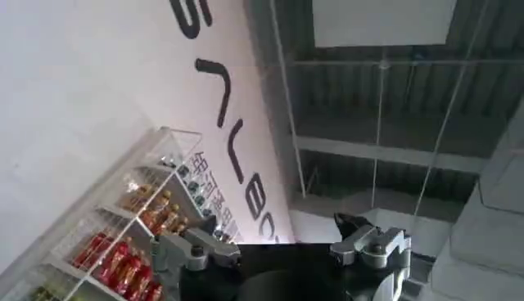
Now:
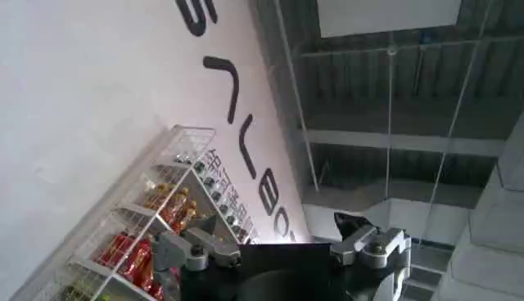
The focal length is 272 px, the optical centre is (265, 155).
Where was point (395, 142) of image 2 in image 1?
[383, 154]
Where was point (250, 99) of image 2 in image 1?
[241, 104]
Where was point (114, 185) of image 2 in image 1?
[95, 185]
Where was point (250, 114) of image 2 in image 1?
[240, 119]
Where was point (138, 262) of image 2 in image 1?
[114, 264]
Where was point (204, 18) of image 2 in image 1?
[198, 20]
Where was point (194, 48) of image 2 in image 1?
[186, 50]
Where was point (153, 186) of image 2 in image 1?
[135, 187]
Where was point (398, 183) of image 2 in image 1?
[384, 194]
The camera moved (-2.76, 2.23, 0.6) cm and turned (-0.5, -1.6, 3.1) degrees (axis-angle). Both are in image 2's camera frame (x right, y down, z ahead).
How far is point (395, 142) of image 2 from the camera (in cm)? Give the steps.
In image 1: (383, 154)
Lens distortion: small
Corrected for the turn = (383, 154) rotated by (0.5, 1.6, -3.1) degrees = (392, 145)
Parallax in x = 392 − 395 = -3 px, too small to triangulate
Depth ≈ 220.3 cm
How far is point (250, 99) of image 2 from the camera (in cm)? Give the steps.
In image 1: (241, 104)
Lens distortion: small
Corrected for the turn = (241, 104) rotated by (0.5, 1.6, -3.1) degrees = (246, 103)
Parallax in x = 246 − 250 = -4 px, too small to triangulate
Depth ≈ 177.6 cm
